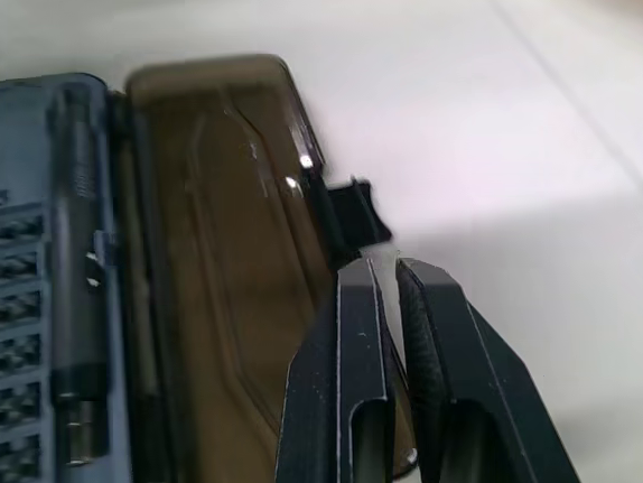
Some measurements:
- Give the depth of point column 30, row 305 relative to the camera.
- 15.1 cm
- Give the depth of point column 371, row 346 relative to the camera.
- 6.6 cm
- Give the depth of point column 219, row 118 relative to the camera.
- 21.5 cm
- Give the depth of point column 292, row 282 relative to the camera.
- 17.5 cm
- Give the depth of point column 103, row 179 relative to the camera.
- 17.8 cm
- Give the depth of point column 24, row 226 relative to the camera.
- 16.6 cm
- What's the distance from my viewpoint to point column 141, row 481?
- 13.1 cm
